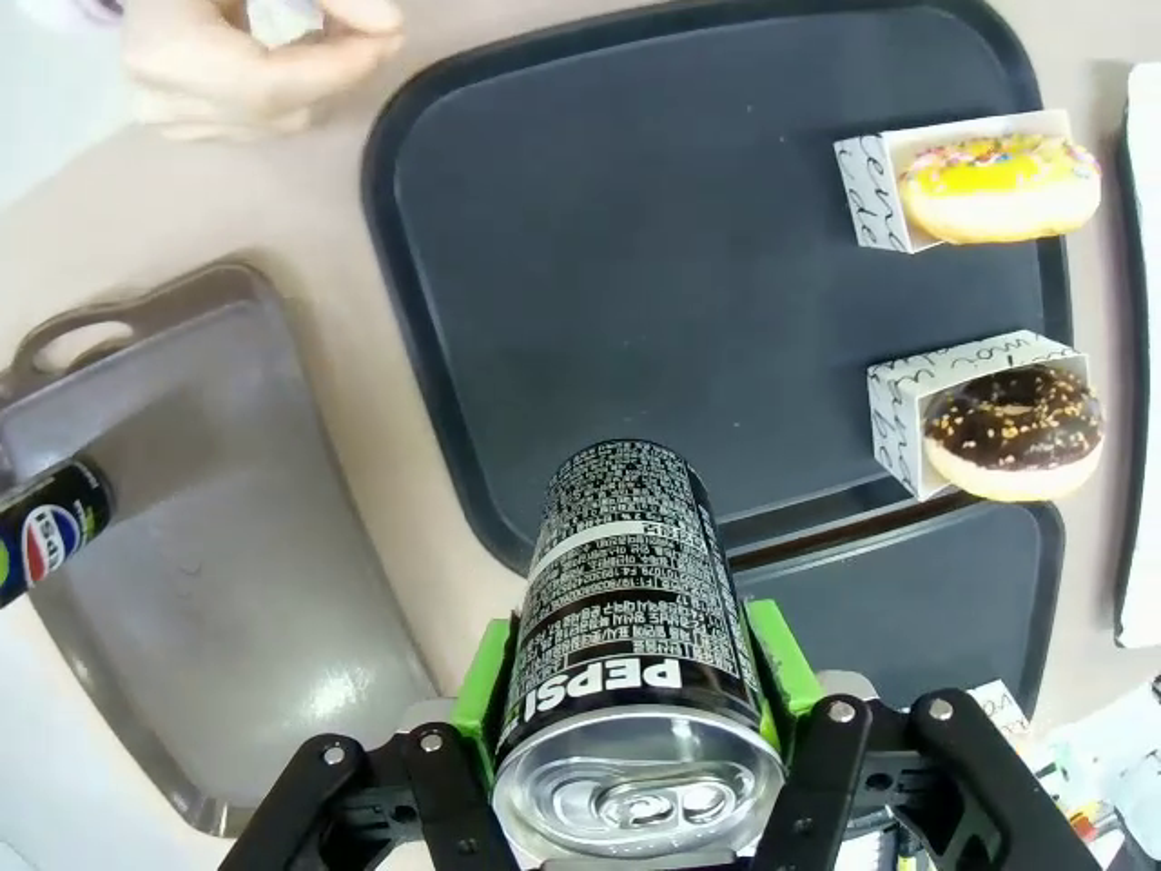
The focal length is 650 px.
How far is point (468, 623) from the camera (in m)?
0.360
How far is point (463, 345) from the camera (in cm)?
29.7
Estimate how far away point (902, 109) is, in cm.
25.5
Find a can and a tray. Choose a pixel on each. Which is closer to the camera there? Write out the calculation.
Can: at (635, 753), depth ≈ 9.4 cm
Tray: at (606, 200), depth ≈ 27.4 cm
Comparison: 9.4 < 27.4
Answer: can
